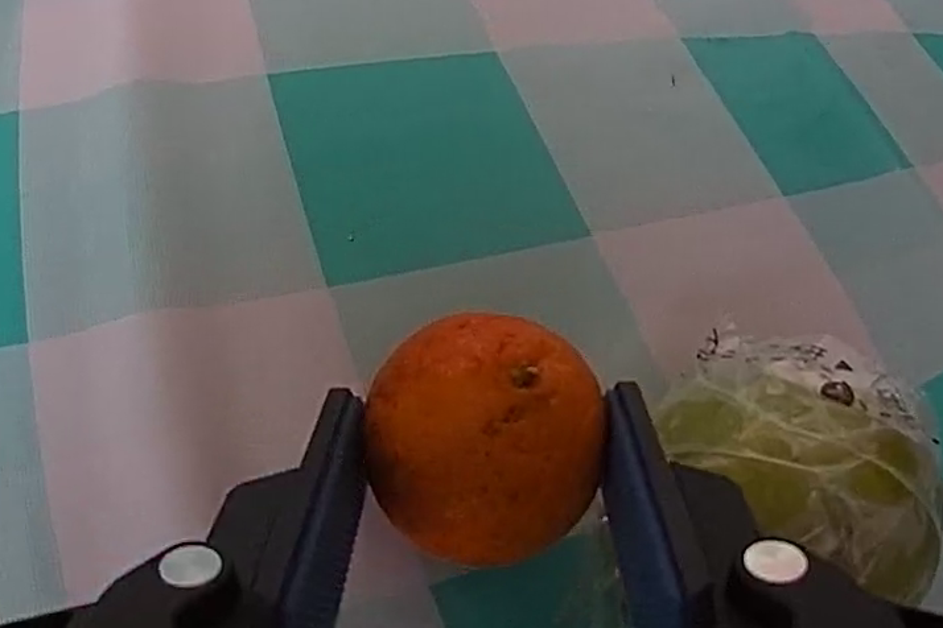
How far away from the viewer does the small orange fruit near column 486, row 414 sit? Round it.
The small orange fruit near column 486, row 414 sits about 4 in away.
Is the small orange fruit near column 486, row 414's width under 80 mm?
yes
